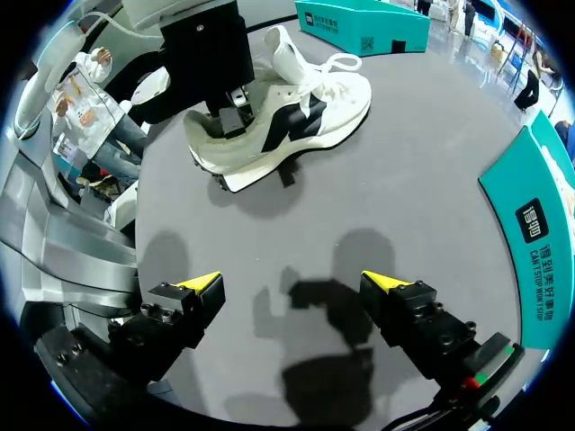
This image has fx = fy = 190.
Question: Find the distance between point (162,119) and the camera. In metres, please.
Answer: approximately 0.124 m

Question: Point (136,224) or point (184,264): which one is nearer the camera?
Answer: point (184,264)

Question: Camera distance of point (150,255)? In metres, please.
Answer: approximately 0.277 m

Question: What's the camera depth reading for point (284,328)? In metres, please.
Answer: approximately 0.198 m

